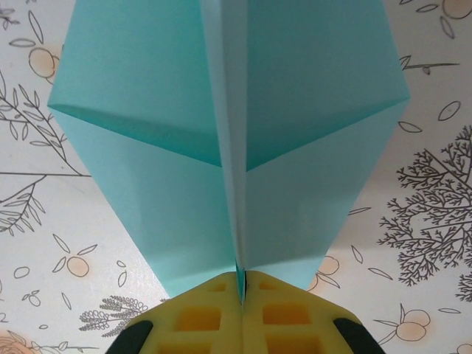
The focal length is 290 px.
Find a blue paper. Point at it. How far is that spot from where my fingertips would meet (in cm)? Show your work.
Where the fingertips would meet: pixel (241, 286), depth ≈ 9.3 cm
Blue paper: pixel (230, 125), depth ≈ 7.5 cm
Forward = object depth - fingertip depth = 7.5 - 9.3 = -1.8 cm
Right of the fingertips ≈ -0.3 cm
Down from the fingertips ≈ -4.9 cm
Distance = sqrt(forward^2 + right^2 + down^2) = sqrt((-1.8)^2 + (-0.3)^2 + (-4.9)^2) = 5.2 cm
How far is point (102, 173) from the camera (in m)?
0.079
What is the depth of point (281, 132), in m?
0.076
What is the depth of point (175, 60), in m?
0.072
